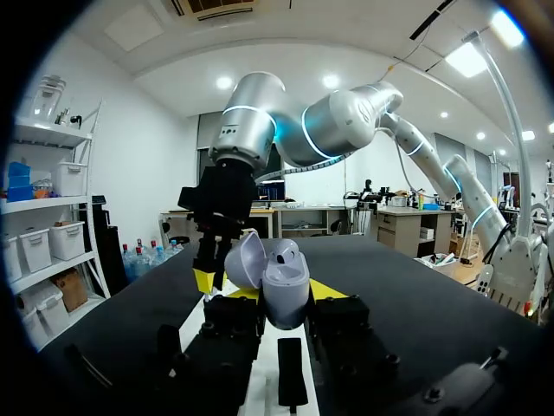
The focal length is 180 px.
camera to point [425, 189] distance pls 2.732 meters.
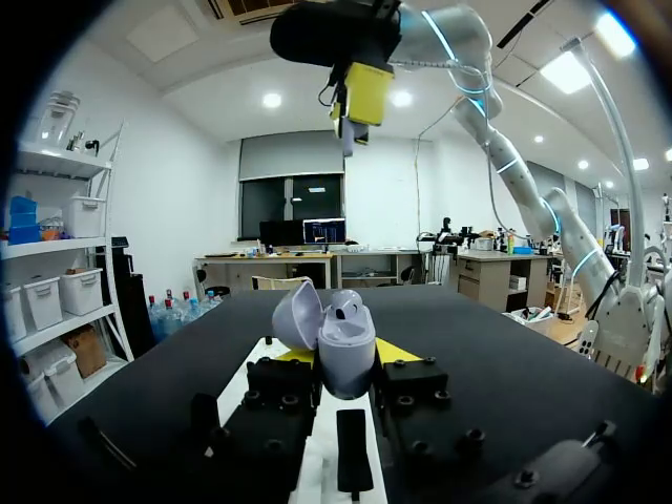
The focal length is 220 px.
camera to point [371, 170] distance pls 2.851 meters.
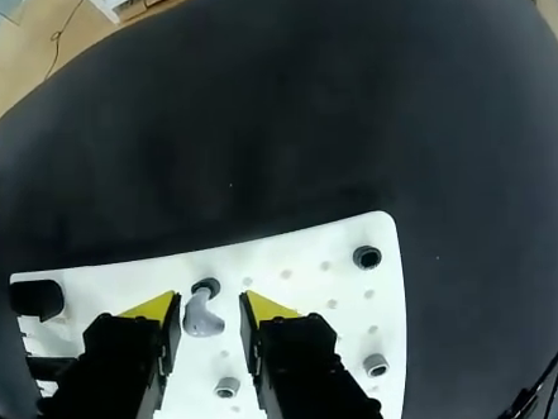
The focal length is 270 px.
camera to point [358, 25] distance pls 0.144 meters.
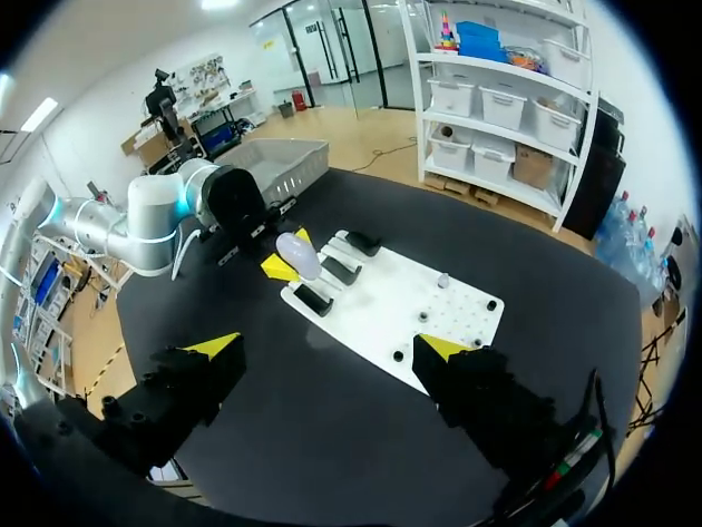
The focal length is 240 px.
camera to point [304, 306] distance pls 0.332 meters.
